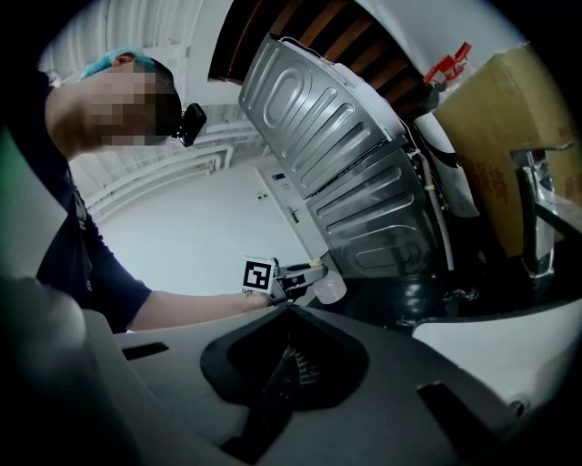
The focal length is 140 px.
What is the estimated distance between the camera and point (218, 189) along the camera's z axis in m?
1.913

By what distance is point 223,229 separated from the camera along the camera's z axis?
1.823 metres

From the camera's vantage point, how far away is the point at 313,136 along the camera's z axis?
0.497 metres

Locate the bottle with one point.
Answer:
[329,289]

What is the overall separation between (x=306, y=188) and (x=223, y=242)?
1552 mm

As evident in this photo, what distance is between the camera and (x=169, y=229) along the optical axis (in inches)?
57.60

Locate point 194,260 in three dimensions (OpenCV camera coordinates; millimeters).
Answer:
(-1258, 325, 1548)

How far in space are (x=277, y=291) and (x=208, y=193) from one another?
6.929 ft

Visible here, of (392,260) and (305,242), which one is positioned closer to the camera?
(392,260)

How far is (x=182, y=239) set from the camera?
1.524 meters

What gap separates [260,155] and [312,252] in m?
2.142

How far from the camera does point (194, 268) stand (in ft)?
5.006

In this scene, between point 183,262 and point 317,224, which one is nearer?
point 317,224

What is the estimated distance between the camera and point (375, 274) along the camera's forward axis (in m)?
0.594

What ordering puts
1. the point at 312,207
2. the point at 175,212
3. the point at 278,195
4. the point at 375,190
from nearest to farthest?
1. the point at 375,190
2. the point at 312,207
3. the point at 175,212
4. the point at 278,195

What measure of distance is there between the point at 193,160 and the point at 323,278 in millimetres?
2185

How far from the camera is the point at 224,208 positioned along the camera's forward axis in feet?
6.221

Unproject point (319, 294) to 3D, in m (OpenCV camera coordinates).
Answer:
(0.071, 0.148, 0.326)
